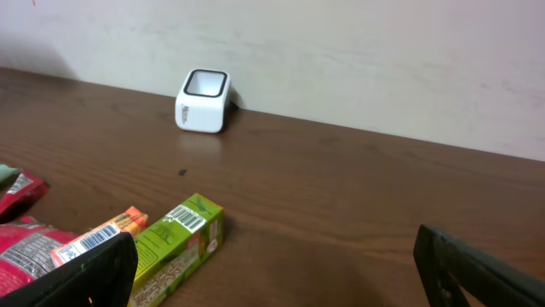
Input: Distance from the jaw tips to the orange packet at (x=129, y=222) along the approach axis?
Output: Approximately 122 mm
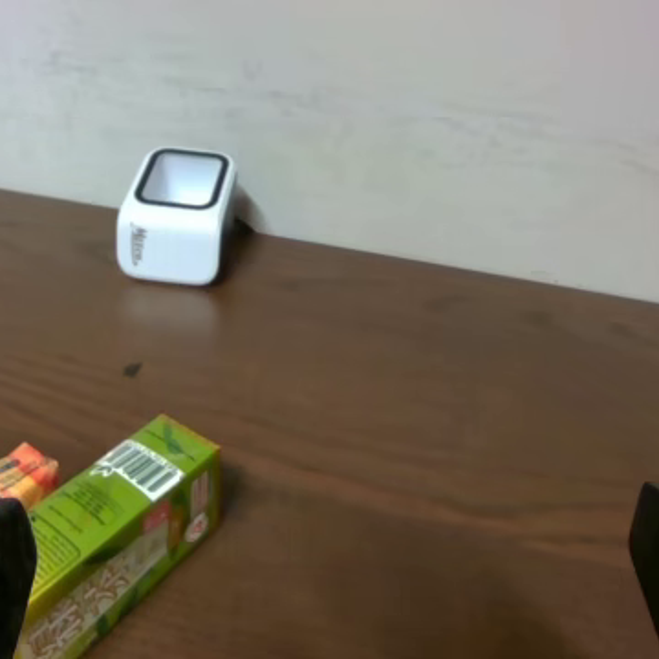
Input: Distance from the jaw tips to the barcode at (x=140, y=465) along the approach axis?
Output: Approximately 131 mm
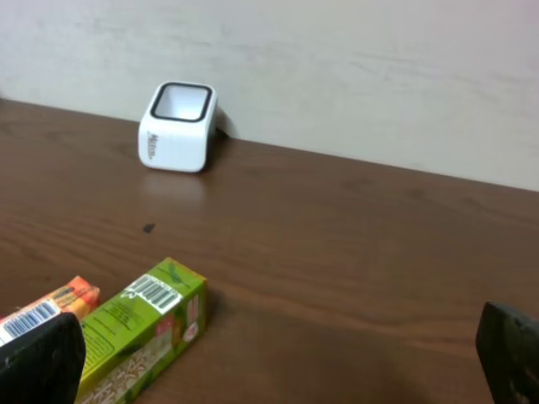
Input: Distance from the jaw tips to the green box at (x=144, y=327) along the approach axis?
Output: Approximately 103 mm
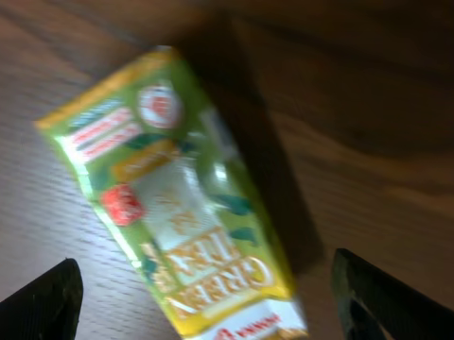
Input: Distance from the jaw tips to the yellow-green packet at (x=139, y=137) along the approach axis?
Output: Approximately 34 mm
